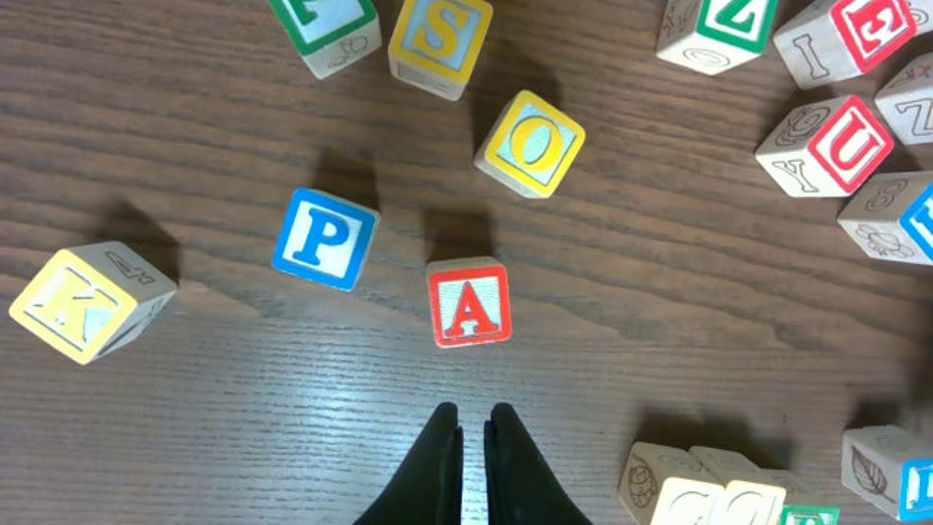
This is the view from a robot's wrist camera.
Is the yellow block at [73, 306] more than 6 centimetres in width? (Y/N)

N

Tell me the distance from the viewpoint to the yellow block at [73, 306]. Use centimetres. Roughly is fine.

16 centimetres

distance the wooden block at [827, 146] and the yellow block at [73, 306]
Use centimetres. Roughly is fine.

29 centimetres

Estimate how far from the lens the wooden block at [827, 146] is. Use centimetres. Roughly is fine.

19 centimetres

